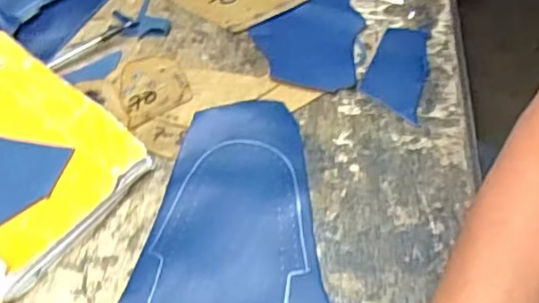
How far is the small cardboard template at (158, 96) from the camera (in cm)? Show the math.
Edges: (121, 106), (185, 72)
Physical span ≈ 6.0 cm
Span in pixels = √((185 − 121)² + (106 − 72)²) = 72 px
Focal length ≈ 620 px
Distance from the camera = focal length × physical span ÷ span in pixels = 620 × 6.0 ÷ 72 = 51.7 cm
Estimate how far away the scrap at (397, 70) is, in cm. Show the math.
Edges: (425, 31), (387, 107)
Physical span ≈ 6.8 cm
Span in pixels = √((425 − 387)² + (107 − 31)²) = 85 px
Distance from the camera = focal length × physical span ÷ span in pixels = 620 × 6.8 ÷ 85 = 49.6 cm
